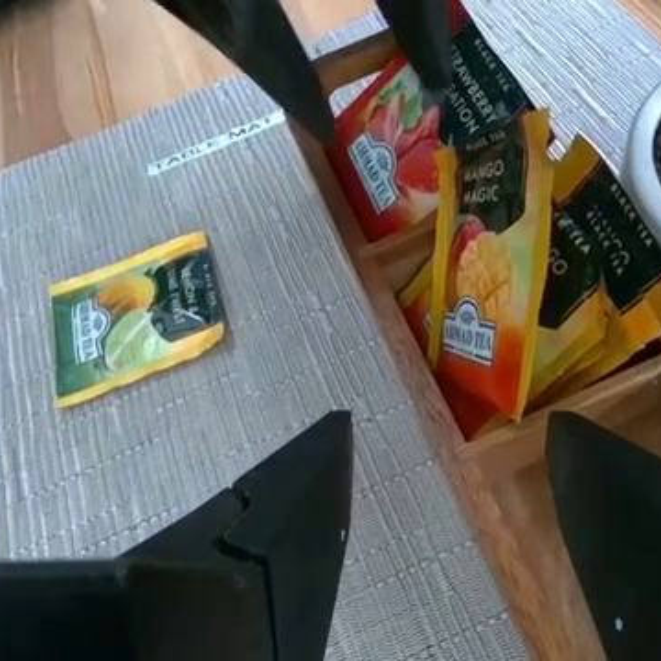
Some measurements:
Any idea how wide the packet at pixel <138, 311> is in millimetres? Roughly is fine. Answer in a sentence.
Answer:
Edge to edge, the packet at pixel <138, 311> spans 75 millimetres.
How far is the packet at pixel <138, 311> from me, looking through this camera in millimetres? Roughly is fine. Answer in a sentence.
Answer:
In camera coordinates, the packet at pixel <138, 311> has a depth of 261 millimetres.
